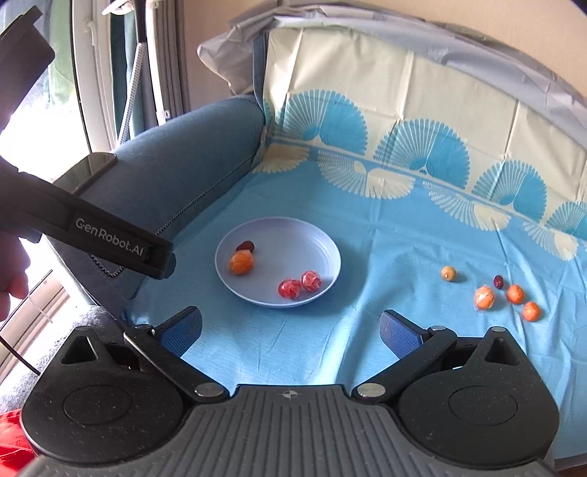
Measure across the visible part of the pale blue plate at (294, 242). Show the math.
Real span ≈ 19.7 cm
Edges: (214, 258), (341, 267)
Span in the image = √((341 - 214)² + (267 - 258)²) = 127 px
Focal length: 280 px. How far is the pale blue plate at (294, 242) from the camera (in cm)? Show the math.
Depth = focal length · real span / span in the image = 280 · 19.7 / 127 = 43.4 cm
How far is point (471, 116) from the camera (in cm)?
54.5
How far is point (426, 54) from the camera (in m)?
0.504
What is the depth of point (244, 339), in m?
0.343
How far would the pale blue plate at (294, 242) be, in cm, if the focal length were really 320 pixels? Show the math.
Depth = focal length · real span / span in the image = 320 · 19.7 / 127 = 49.6 cm
